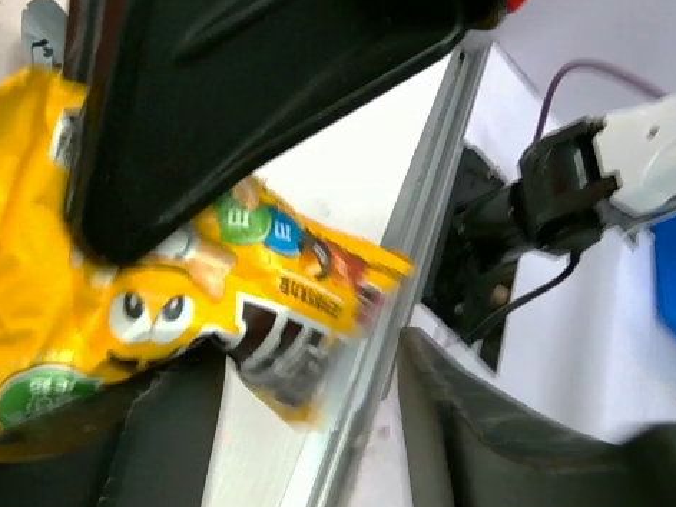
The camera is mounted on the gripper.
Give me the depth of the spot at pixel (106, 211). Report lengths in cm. 8.9 cm from the camera.
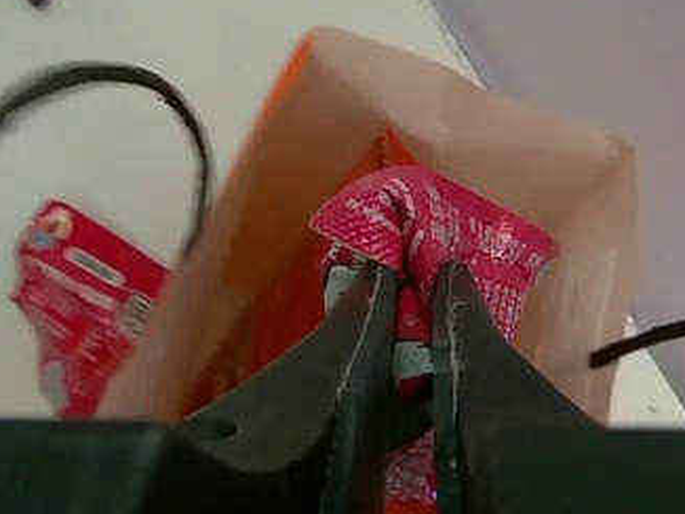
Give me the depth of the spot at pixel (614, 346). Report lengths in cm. 26.4 cm from the camera.
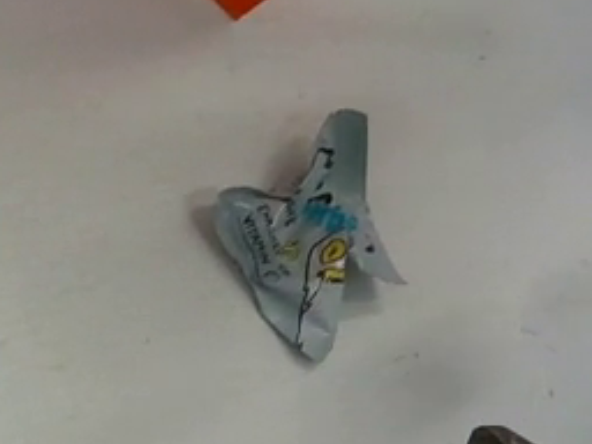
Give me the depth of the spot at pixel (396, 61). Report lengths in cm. 48.6 cm from the camera.
